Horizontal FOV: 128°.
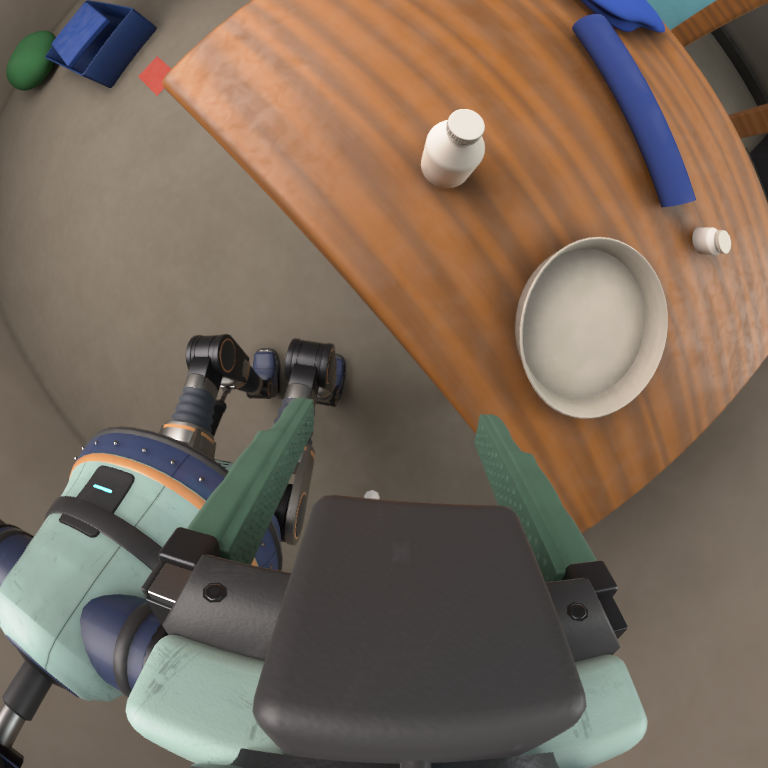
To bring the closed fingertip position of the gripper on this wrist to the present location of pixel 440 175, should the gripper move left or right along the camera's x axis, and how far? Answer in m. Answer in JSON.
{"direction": "right", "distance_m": 0.054}

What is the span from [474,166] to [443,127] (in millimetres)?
51

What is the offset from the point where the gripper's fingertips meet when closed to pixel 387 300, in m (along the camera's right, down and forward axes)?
(-0.002, -0.122, 0.250)

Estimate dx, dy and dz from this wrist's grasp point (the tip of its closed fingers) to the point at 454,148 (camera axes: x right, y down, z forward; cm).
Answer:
(5.9, -23.4, 9.2)

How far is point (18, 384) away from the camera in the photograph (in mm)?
1193

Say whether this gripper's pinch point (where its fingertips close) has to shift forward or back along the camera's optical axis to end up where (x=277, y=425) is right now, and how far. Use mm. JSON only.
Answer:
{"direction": "back", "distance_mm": 33}

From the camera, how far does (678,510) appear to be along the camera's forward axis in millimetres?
1092

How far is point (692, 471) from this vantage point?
1.16 meters

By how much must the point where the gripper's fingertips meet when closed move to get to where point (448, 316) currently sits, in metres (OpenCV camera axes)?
(0.075, -0.103, 0.254)

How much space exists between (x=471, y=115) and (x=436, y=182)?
0.417 ft

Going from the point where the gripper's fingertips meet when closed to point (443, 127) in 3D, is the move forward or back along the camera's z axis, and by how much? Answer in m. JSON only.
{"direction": "forward", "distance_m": 0.089}

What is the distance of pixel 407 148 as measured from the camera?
35.2 cm

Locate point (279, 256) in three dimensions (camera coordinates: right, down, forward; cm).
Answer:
(-37.3, -45.5, 113.6)

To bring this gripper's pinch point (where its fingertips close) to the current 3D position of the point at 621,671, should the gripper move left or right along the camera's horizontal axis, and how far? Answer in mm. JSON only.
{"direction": "right", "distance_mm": 34}

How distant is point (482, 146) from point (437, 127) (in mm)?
47

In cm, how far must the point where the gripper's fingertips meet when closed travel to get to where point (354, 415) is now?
117.4

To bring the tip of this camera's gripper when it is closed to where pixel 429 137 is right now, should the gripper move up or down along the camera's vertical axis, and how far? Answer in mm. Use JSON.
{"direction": "up", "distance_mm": 259}

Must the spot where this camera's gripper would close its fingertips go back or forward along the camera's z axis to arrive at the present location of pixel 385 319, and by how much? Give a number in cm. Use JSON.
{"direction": "forward", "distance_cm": 26.3}

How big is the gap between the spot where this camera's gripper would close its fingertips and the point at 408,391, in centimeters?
112.5

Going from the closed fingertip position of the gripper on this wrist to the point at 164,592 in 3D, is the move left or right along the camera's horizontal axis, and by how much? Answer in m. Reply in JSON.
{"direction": "left", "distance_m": 0.052}
